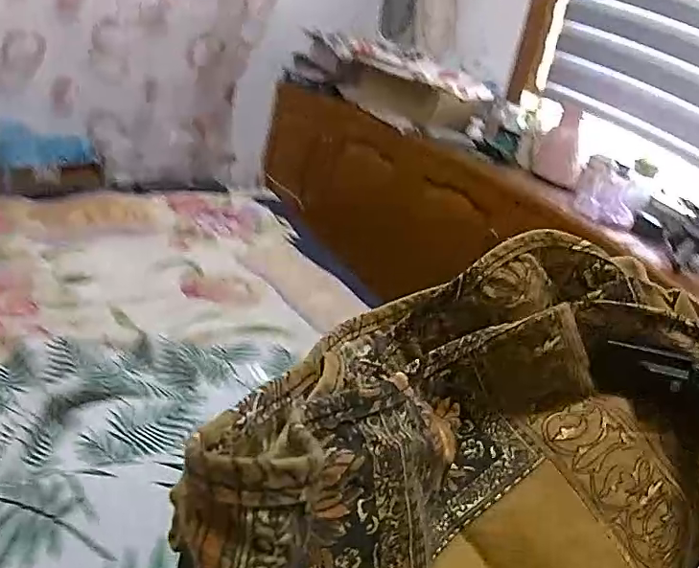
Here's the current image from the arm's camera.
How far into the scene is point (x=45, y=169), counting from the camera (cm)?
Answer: 154.7 centimeters
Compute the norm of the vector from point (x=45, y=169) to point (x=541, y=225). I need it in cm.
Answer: 136.5 centimeters
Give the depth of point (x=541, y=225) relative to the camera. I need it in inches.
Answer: 56.3 inches
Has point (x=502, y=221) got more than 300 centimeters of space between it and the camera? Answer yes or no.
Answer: No
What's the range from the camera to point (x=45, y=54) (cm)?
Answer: 157.9 centimeters
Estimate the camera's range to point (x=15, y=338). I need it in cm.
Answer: 73.9 centimeters
